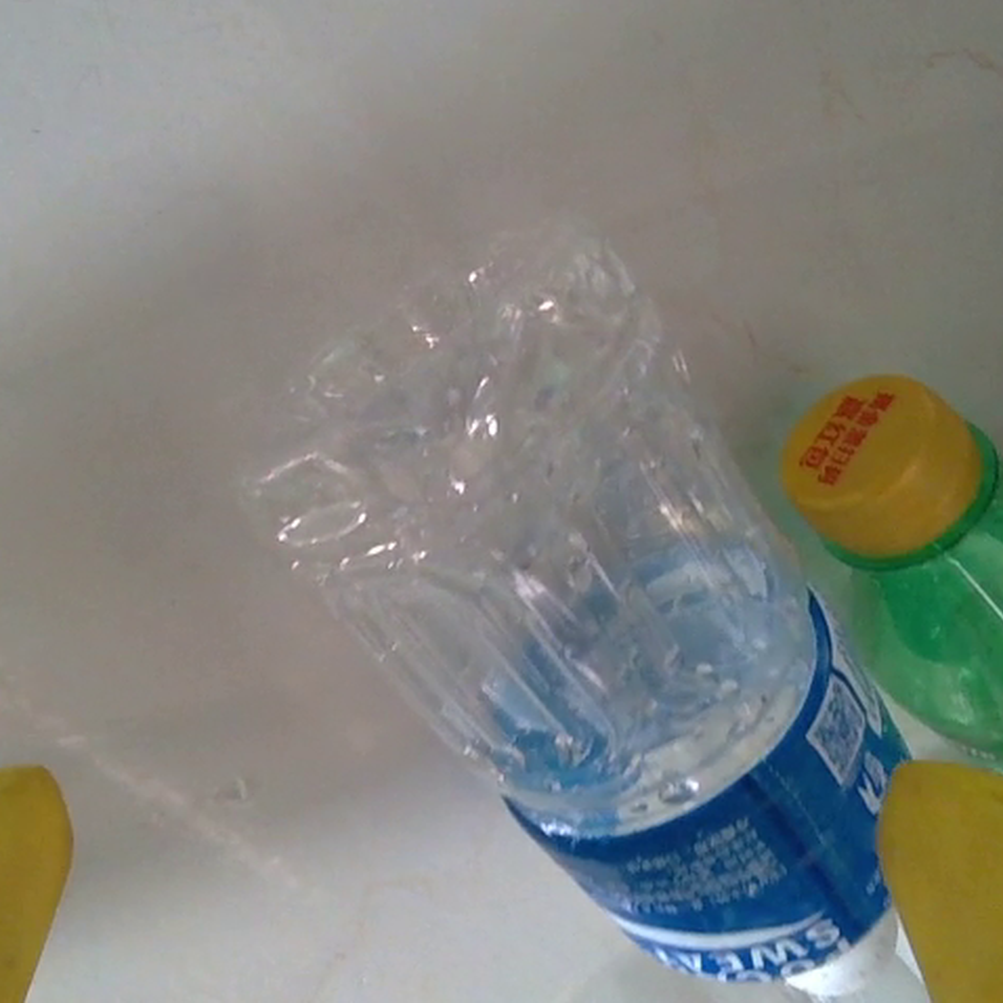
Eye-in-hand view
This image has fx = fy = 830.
Question: In this image, would the blue-labelled bottle at (504,489) be right or left of the green bottle at (989,561)? Format: JSON
Answer: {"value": "left"}

Question: Relative to the blue-labelled bottle at (504,489), where is the yellow cap at (882,462) along the camera's left/right, up/down and forward/back axes? (in cm) Positive means left and up and forward. Format: JSON
Answer: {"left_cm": -6.1, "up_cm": 0.4, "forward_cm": -1.7}

Question: With the gripper fingers opening to 1 cm, is the yellow cap at (882,462) narrow enough to fit between them? Format: JSON
Answer: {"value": false}

